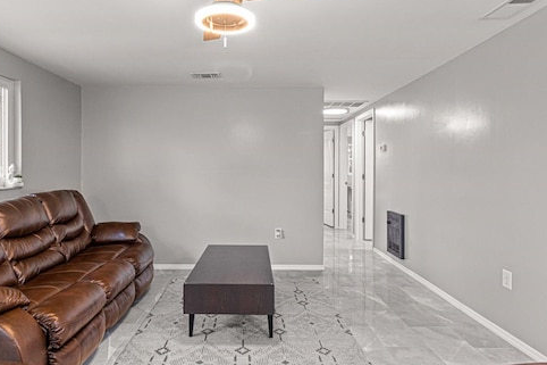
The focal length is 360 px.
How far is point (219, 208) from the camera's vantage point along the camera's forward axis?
4.82 meters

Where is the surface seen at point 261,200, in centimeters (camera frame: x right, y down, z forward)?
(-17, 24, 486)

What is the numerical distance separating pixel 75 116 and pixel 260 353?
12.5ft

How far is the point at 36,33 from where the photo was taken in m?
2.77

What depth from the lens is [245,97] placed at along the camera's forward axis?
4.79 metres

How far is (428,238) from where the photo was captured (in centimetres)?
422

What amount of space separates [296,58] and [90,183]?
10.6 feet

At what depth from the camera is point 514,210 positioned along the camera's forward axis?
2916 mm

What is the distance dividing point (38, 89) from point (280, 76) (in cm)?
277

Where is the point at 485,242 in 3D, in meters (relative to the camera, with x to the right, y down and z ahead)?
(1.83, 0.52, 3.25)

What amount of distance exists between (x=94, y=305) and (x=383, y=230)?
4268 mm

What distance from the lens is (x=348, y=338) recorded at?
2.89m

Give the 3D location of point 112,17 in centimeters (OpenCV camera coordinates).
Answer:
(-119, -121, 250)

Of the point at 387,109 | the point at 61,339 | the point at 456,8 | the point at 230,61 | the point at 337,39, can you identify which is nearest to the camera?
the point at 61,339

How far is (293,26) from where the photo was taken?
2750 mm

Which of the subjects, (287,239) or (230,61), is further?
(287,239)

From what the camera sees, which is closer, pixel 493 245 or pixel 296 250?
pixel 493 245

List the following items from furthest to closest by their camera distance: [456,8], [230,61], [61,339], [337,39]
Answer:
[230,61] → [337,39] → [456,8] → [61,339]

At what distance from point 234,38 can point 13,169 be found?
8.18 feet

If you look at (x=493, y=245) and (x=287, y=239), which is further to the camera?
(x=287, y=239)

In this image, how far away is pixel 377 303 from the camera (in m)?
3.67

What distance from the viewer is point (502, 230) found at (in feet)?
10.0

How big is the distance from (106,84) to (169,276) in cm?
270
